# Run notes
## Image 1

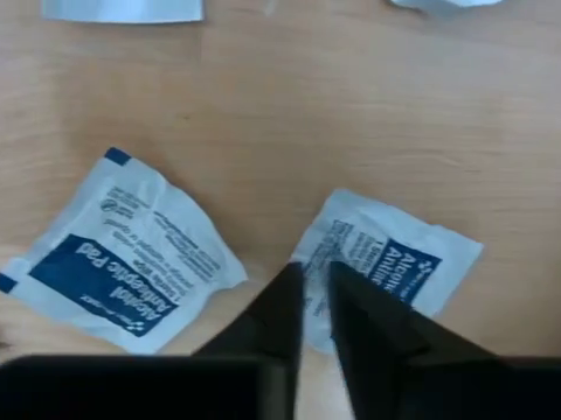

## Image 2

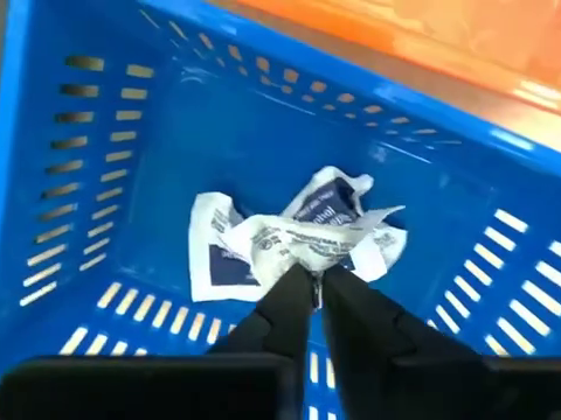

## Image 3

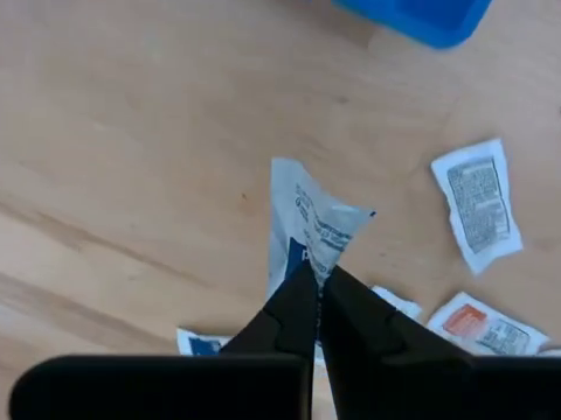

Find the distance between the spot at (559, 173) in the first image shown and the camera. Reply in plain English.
Maybe 10.5 cm.

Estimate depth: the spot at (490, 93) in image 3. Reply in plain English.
Looks like 16.5 cm.

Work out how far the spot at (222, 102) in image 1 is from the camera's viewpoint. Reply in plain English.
8.9 cm.

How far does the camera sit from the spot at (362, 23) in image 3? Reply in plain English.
Roughly 15.8 cm from the viewpoint.

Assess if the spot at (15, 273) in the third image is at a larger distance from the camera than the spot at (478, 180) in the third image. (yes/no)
Yes

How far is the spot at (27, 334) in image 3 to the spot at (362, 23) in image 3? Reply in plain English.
It's about 25.4 cm.

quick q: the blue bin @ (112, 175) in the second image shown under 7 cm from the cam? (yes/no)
No

